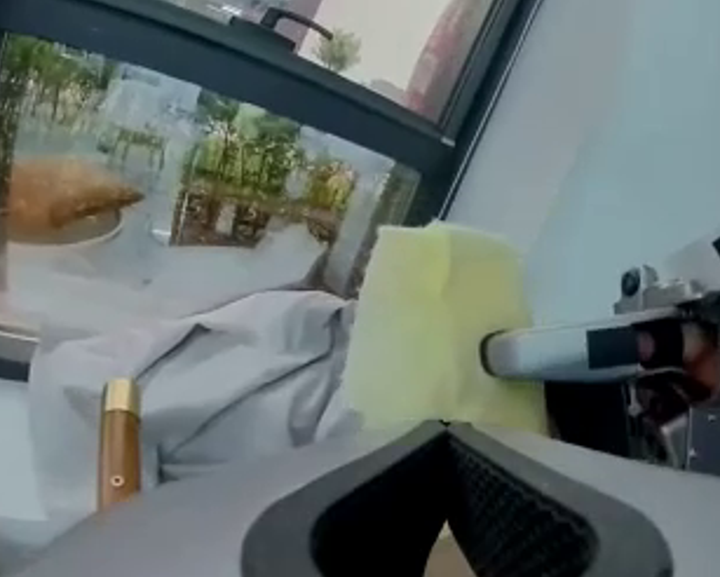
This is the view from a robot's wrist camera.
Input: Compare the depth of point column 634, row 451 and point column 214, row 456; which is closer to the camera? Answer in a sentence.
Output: The nearer one is point column 634, row 451.
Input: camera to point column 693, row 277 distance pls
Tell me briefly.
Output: Approximately 141 mm.
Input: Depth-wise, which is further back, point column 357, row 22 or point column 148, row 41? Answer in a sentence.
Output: That's point column 357, row 22.
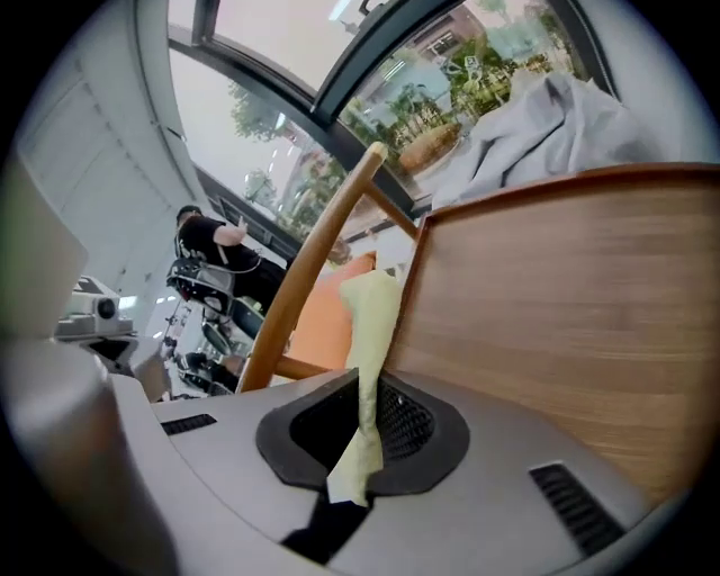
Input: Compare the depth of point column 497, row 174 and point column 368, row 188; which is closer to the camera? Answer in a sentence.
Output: The nearer one is point column 368, row 188.
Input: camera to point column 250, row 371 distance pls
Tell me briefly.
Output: Approximately 119 mm.
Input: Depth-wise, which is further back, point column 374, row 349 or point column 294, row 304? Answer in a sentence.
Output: That's point column 294, row 304.
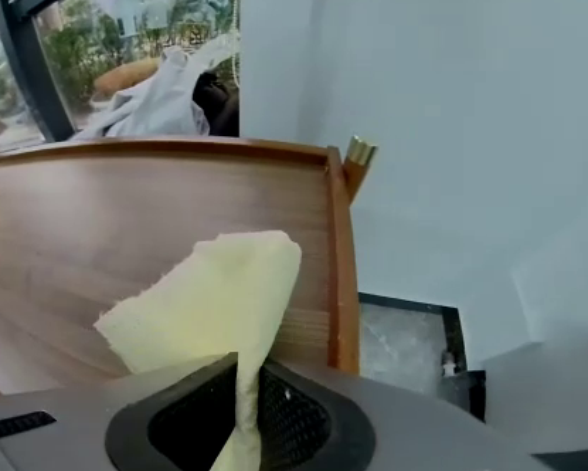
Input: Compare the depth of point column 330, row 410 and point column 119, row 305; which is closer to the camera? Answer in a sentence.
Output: The nearer one is point column 330, row 410.
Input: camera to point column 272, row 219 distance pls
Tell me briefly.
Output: Approximately 165 mm.
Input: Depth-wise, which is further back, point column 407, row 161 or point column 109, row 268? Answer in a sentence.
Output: That's point column 407, row 161.
